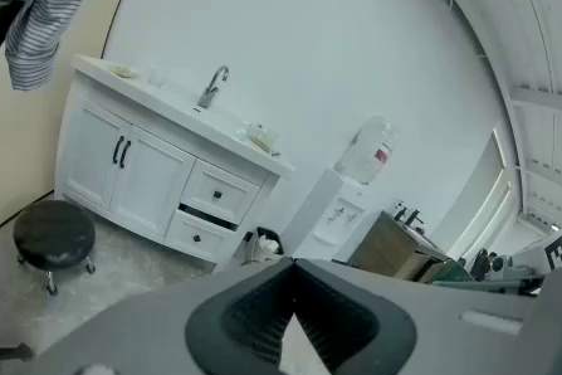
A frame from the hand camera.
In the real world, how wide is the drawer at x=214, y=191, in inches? 11.1 in.
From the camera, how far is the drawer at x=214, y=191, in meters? 0.759 m.
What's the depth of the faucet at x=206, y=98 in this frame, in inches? 37.2 in.
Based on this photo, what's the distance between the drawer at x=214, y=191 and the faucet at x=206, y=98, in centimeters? 53.0 cm.
